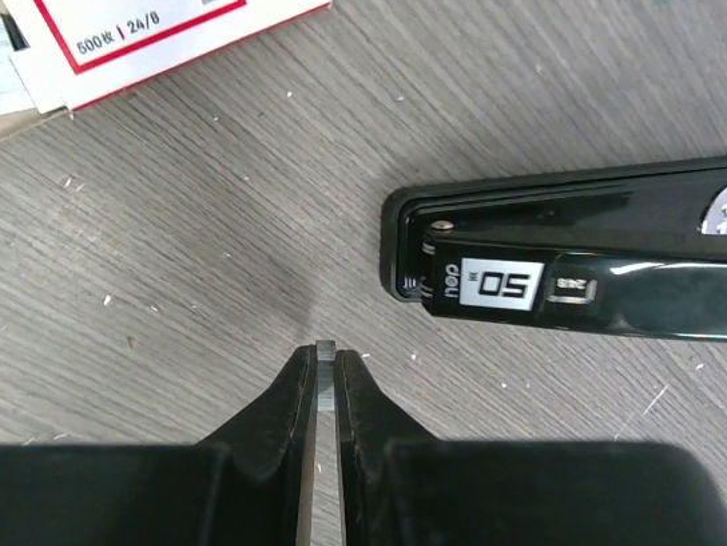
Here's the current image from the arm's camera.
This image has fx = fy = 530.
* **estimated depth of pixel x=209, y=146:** 14.3 centimetres
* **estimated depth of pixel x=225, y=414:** 17.4 centimetres
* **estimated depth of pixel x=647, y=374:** 23.5 centimetres
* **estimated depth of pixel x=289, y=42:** 14.1 centimetres
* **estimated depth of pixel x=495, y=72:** 16.2 centimetres
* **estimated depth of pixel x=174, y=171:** 14.2 centimetres
